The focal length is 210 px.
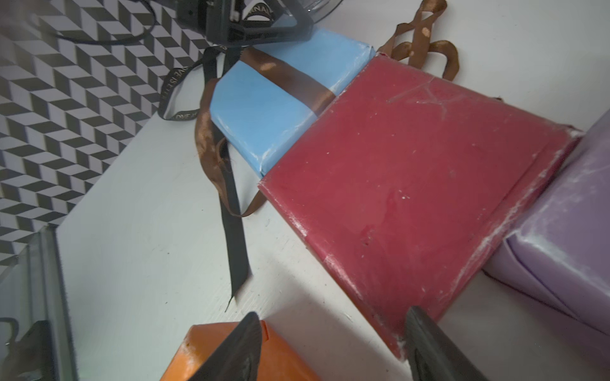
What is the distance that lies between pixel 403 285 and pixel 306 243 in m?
0.058

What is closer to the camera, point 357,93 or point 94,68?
point 357,93

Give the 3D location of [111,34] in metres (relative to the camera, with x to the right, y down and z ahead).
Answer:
(-0.329, -0.248, 0.393)

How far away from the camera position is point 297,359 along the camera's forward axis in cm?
16.6

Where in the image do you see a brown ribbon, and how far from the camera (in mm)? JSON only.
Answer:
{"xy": [289, 81], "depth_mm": 192}

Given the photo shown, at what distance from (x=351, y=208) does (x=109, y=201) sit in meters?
0.461

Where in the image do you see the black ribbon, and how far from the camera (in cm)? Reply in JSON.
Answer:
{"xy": [234, 231], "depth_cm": 25.5}

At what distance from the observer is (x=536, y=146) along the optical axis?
0.102 m

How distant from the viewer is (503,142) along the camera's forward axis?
0.110 m

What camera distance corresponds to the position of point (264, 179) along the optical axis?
163 mm

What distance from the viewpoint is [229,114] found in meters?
0.205

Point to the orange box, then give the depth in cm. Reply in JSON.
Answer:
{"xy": [289, 359], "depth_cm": 15.9}

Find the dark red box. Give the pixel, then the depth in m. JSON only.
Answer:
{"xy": [412, 184], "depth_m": 0.120}

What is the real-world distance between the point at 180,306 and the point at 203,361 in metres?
0.155

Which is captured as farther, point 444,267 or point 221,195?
point 221,195

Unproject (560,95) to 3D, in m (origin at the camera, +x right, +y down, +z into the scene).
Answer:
(0.219, -0.077, 0.173)

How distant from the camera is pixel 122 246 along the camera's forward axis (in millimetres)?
331

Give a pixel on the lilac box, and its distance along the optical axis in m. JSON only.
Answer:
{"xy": [568, 231], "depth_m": 0.083}

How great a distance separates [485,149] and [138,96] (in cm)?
56.5

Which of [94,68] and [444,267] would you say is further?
[94,68]

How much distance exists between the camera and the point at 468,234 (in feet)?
0.327

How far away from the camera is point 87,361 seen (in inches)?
10.68
